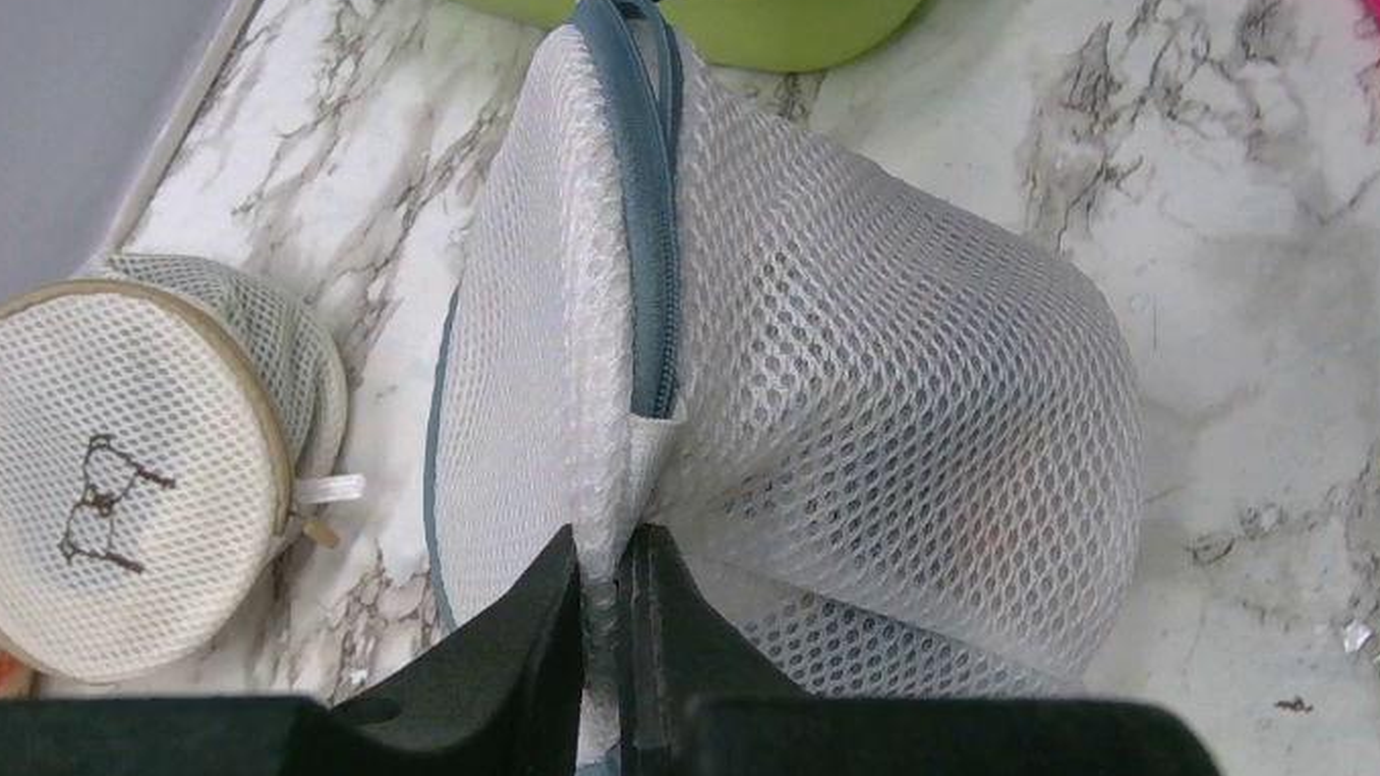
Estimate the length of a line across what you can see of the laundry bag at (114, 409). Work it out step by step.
Real size ≈ 14.8 cm
Edges: (50, 287), (225, 621)
Size in the image = √((225 − 50)² + (621 − 287)²) = 377 px
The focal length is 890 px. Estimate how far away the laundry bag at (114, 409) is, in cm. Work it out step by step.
Depth = focal length × real size ÷ size in the image = 890 × 14.8 ÷ 377 = 34.9 cm
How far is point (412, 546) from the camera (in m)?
0.379
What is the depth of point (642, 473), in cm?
12.4
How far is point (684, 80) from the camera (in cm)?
14.4
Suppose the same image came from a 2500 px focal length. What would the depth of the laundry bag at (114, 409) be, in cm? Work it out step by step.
Depth = focal length × real size ÷ size in the image = 2500 × 14.8 ÷ 377 = 98.1 cm
